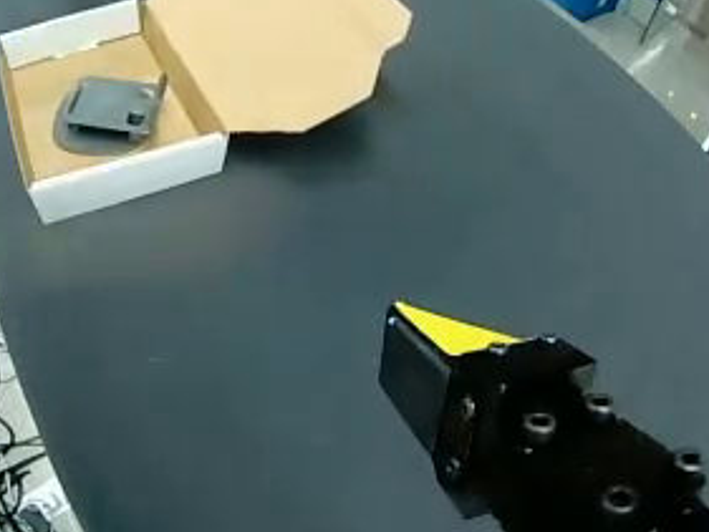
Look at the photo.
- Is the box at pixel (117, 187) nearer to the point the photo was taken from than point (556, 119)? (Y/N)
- Y
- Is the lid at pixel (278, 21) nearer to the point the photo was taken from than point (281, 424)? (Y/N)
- N
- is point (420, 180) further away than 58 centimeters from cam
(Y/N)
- N
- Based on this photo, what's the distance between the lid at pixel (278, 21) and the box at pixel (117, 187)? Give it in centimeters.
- 19.1 centimeters
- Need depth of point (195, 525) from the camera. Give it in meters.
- 0.266 meters
